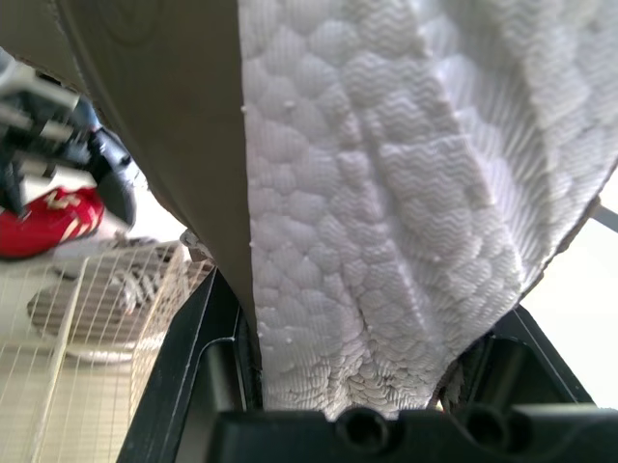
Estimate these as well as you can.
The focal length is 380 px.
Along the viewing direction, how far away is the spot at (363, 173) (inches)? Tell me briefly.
The distance between the lens and the spot at (363, 173) is 2.4 in.

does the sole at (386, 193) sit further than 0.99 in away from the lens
Yes.

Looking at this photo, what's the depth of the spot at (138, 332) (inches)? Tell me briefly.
From the viewpoint of this photo, the spot at (138, 332) is 16.1 in away.

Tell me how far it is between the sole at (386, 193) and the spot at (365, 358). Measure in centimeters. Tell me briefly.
The estimated distance from the spot at (365, 358) to the sole at (386, 193) is 2.9 cm.

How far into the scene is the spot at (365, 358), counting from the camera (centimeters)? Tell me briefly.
Relative to the camera, the spot at (365, 358) sits at a depth of 6.6 cm.

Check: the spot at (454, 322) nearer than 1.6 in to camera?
No.

